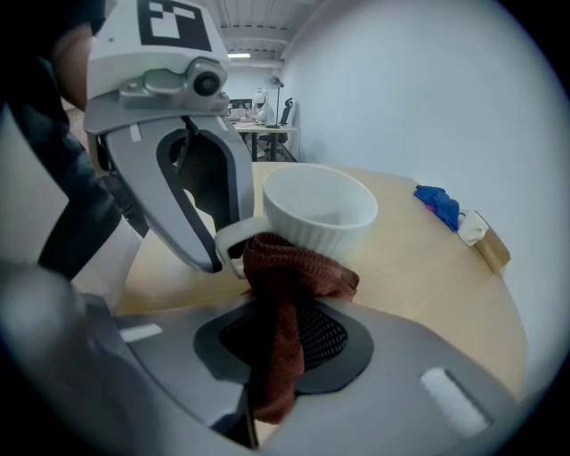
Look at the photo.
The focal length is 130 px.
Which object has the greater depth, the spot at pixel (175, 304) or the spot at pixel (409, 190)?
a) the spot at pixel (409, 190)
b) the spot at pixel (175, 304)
a) the spot at pixel (409, 190)
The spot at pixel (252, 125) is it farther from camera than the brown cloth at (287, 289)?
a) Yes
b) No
a) Yes
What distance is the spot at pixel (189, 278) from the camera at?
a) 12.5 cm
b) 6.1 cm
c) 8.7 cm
a) 12.5 cm
